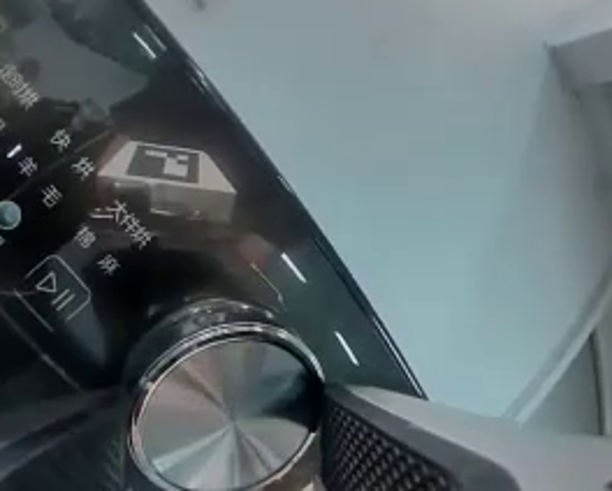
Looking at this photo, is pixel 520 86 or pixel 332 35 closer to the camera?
pixel 332 35

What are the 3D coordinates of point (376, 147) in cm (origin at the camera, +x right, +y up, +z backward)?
(20.8, 27.8, -99.2)

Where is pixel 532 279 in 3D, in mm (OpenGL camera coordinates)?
(917, -142, -1361)

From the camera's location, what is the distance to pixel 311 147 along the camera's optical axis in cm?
91.7

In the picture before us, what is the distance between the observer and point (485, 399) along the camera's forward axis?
4.510 ft

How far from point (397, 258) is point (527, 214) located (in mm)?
636

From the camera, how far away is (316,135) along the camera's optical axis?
918mm

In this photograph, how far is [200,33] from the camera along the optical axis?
2.494 feet

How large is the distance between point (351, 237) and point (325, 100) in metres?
0.385

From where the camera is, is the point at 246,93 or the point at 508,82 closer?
the point at 246,93

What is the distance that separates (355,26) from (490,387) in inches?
55.85

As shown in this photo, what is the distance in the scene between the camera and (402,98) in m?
1.005

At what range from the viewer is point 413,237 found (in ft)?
3.560

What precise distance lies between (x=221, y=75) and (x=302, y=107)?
231mm

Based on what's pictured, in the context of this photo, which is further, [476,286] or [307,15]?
[476,286]

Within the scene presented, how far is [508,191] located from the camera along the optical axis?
4.040 feet

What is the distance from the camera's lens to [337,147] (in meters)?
0.945
